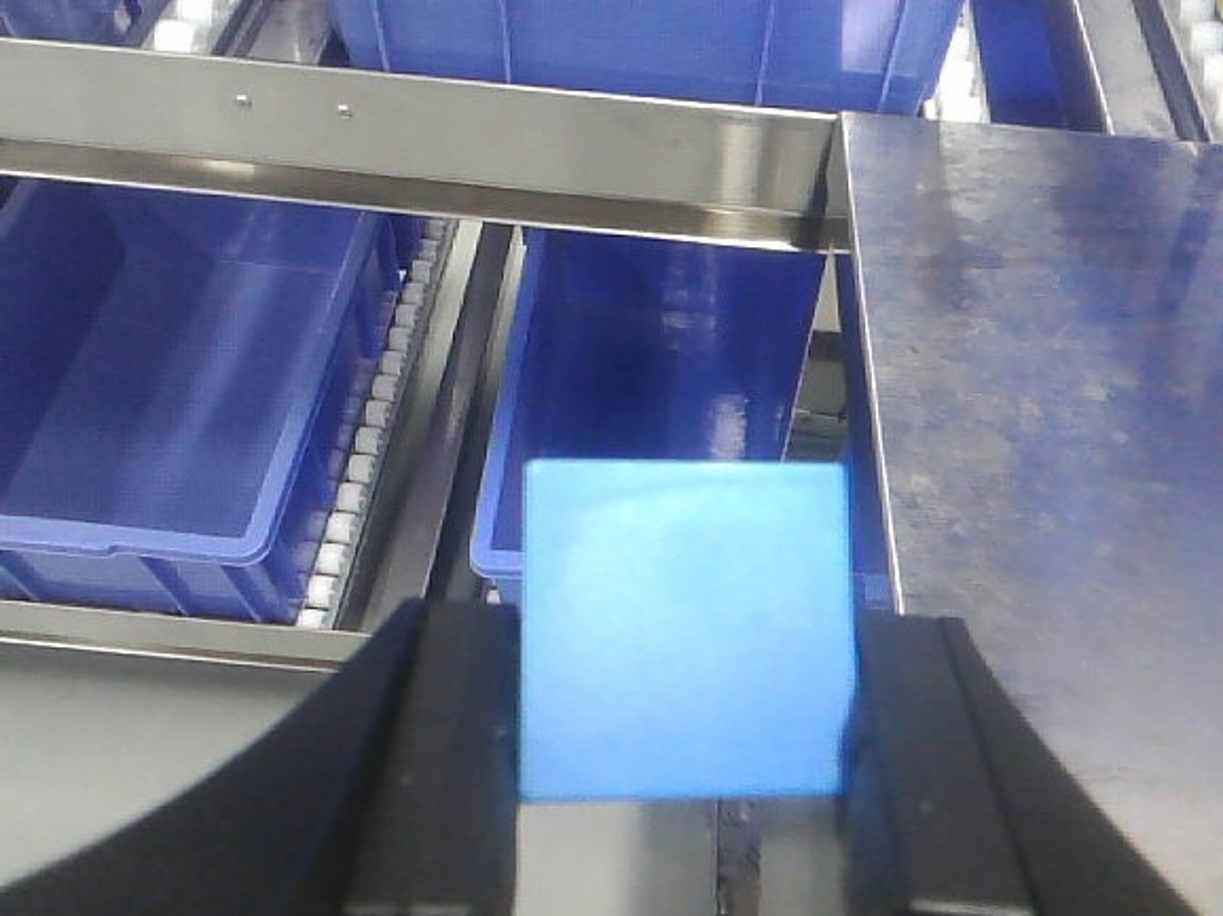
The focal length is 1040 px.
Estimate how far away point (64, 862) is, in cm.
7.5
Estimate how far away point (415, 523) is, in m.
1.011
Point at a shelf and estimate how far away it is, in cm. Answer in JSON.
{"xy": [426, 138], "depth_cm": 57.5}
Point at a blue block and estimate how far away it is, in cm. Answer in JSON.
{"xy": [688, 631], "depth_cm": 10.7}
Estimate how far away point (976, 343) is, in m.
0.419
